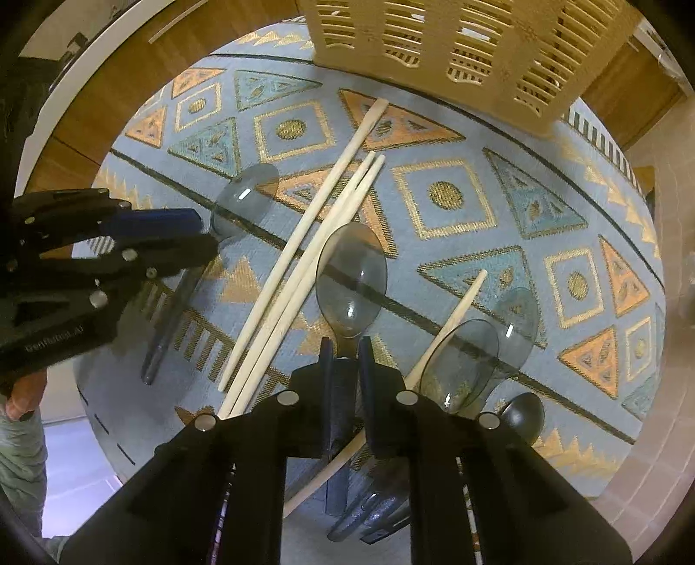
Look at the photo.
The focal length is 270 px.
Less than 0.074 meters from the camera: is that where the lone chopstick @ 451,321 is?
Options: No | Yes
No
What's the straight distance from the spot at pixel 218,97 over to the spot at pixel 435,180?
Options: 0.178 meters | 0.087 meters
0.178 meters
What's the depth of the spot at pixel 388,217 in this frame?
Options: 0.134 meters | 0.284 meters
0.134 meters
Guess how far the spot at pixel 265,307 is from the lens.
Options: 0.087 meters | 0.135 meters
0.135 meters
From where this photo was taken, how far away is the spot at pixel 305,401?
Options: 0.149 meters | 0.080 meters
0.080 meters
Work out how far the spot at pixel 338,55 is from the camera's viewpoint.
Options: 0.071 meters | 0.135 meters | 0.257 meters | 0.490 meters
0.135 meters
